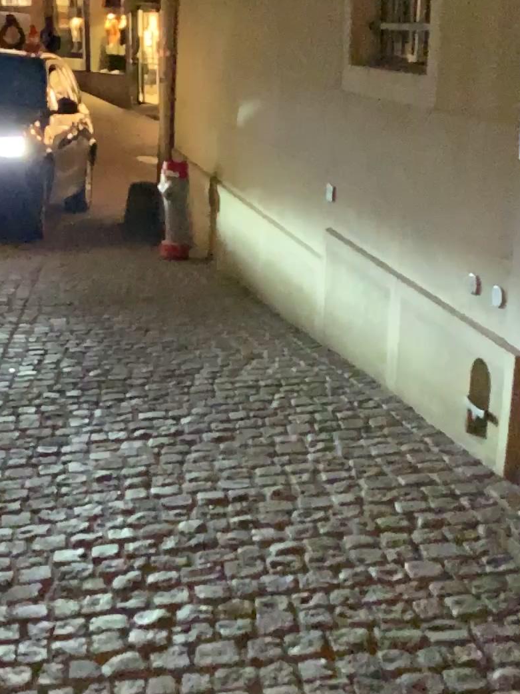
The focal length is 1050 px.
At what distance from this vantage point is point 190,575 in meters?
2.86

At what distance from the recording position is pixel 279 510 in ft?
10.7

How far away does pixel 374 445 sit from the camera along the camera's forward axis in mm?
3810

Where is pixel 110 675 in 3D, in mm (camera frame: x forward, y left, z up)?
(2392, 345, -756)

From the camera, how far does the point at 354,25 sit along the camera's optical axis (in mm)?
4944

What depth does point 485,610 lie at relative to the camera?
2.61 m

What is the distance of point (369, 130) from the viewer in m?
4.69

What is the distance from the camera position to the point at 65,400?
14.6 feet

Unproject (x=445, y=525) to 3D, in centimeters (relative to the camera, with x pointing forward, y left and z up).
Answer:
(311, -54, -52)

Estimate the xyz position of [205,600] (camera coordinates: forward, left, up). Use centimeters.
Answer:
(272, 14, -66)

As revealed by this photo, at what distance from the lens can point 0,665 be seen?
8.04 feet

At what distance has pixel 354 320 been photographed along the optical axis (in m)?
4.90
